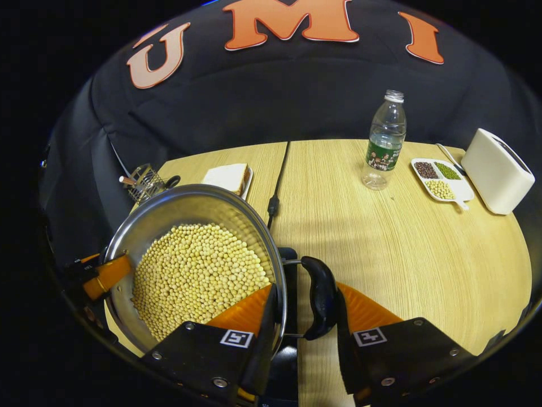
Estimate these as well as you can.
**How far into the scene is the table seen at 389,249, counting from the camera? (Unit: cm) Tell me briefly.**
Approximately 23.9 cm.

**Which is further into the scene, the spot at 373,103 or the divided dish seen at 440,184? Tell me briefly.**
The spot at 373,103.

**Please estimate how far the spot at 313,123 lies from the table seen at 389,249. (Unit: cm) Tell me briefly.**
About 47.7 cm, straight-line.

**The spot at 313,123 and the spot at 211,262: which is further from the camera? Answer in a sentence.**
The spot at 313,123 is deeper.

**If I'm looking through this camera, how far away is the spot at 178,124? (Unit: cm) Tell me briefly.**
Estimated at 52.3 cm.

